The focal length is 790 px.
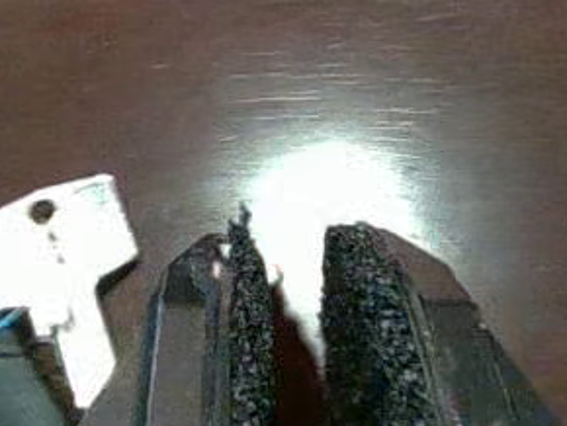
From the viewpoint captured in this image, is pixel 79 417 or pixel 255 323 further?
pixel 79 417

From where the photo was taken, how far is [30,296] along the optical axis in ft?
0.399

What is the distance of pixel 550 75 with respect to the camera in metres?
0.124

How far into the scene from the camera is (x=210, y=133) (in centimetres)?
13.4

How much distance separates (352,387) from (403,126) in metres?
0.051

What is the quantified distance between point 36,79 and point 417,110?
73mm

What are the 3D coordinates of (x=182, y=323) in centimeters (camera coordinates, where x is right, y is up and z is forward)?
(-1.0, -1.1, 8.1)

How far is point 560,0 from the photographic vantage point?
5.07 inches

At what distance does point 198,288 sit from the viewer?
0.086 m

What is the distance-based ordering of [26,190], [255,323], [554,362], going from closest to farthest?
[255,323] → [554,362] → [26,190]

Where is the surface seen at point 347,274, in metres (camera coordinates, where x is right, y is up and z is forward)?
(0.008, -0.007, 0.096)

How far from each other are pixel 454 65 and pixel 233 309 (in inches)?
2.59

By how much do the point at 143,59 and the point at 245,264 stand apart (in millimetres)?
66

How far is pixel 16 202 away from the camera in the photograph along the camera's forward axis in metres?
0.136

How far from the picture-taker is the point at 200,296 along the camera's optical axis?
0.277ft

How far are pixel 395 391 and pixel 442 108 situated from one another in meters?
0.062

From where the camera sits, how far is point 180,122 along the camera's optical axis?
13.6 cm

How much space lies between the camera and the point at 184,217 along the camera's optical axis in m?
0.128

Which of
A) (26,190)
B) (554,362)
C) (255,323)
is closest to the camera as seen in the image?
(255,323)

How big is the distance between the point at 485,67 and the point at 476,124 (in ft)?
0.034

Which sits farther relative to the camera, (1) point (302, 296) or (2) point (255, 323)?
(1) point (302, 296)

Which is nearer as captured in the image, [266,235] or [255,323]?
[255,323]

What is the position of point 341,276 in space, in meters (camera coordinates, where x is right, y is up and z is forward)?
(0.007, -0.008, 0.098)
